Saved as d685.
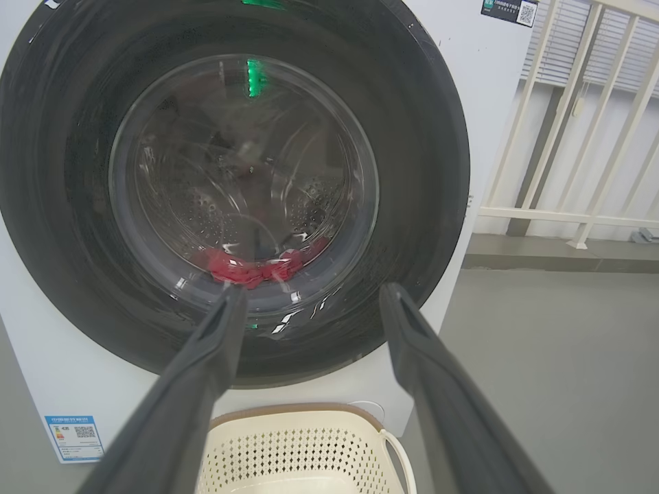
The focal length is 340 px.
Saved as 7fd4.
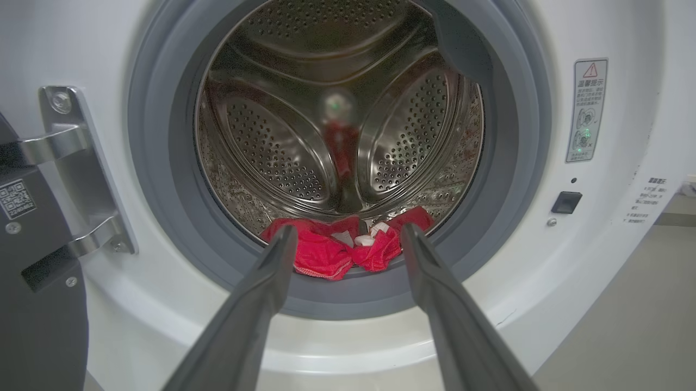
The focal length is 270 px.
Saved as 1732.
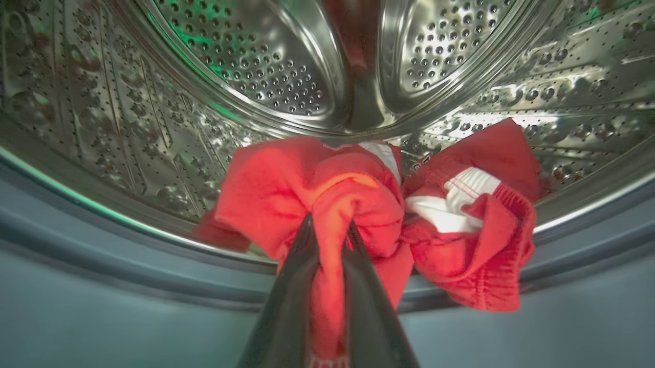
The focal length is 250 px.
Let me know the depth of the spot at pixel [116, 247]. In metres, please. 0.129 meters
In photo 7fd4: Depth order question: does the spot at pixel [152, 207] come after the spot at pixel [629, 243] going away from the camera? no
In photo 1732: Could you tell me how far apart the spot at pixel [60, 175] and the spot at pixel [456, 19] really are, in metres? 0.385 meters
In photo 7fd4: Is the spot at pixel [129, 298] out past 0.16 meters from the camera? yes
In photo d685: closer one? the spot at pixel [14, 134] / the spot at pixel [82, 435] the spot at pixel [14, 134]
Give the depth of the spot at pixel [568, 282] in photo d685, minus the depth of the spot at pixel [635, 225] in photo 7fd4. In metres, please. 1.249 meters
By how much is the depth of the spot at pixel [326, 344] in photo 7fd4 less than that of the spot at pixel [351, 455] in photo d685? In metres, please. 0.224 meters
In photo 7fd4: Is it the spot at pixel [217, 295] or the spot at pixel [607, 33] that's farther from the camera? the spot at pixel [217, 295]
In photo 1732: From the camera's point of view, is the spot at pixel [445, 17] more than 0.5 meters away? no
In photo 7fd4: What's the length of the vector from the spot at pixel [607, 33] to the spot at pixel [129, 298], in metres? 0.460 meters
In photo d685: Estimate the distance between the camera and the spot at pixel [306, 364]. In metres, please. 0.447 meters
